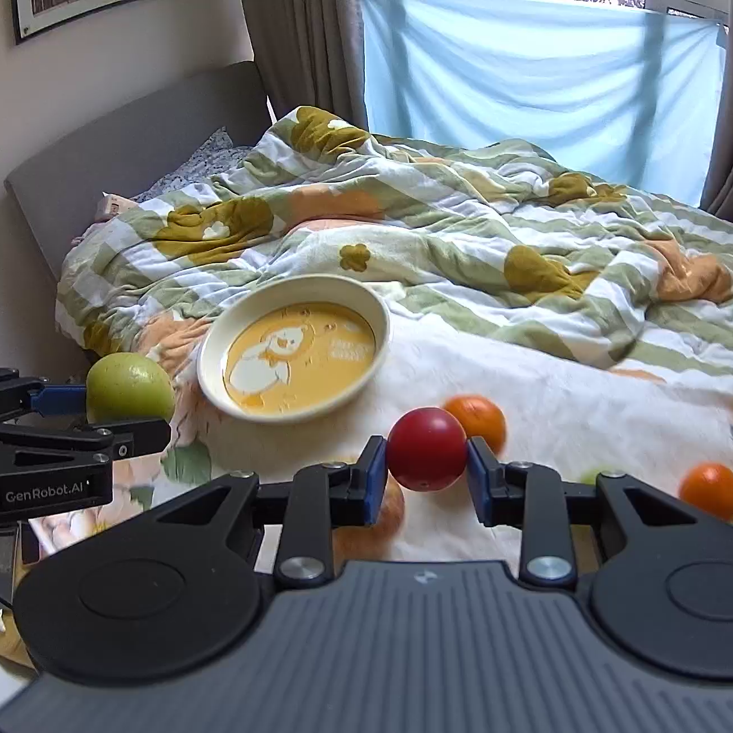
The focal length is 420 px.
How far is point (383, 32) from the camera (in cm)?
124.9
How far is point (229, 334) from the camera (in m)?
0.413
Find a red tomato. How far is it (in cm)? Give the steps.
Location: (425, 444)
Endpoints: (426, 407), (426, 490)
Apparent span = 490 − 407 = 83 px
Physical span ≈ 2.8 cm
Distance from the camera = focal length × physical span ÷ apparent span = 420 × 2.8 ÷ 83 = 14.2 cm
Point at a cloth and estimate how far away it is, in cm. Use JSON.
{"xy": [501, 243], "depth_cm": 77.4}
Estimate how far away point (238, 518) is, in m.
0.072
